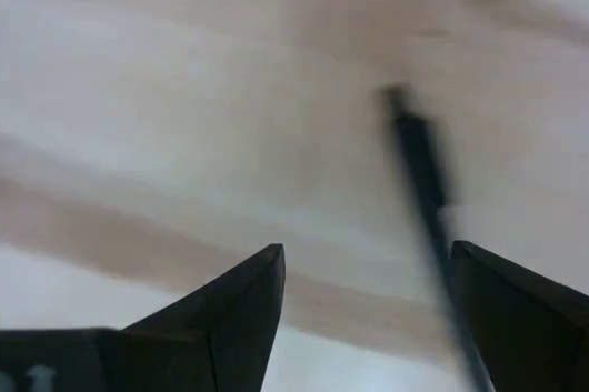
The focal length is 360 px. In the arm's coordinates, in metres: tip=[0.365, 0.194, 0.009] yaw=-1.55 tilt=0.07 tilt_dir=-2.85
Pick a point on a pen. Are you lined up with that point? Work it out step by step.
Pen: at (420, 182)
Going straight down, the gripper lands at: (363, 234)
Gap right in the image: about 0.017 m
Gap up in the image: about 0.021 m
Image right, in the arm's axes = (cos(yaw), sin(yaw)) = (cos(-1.55), sin(-1.55)) = (0.021, -1.000)
Image up, in the arm's axes = (-sin(yaw), cos(yaw)) = (1.000, 0.021)
Move = gap right * image right + gap up * image up = 0.017 * (0.021, -1.000) + 0.021 * (1.000, 0.021) = (0.021, -0.017) m
Goal = tip + move = (0.365, 0.194) + (0.021, -0.017) = (0.386, 0.177) m
Distance to move = sqrt(0.021^2 + (-0.017)^2) = 0.027 m
Lined up (within 0.02 m)? 0.027 >= 0.02, so no
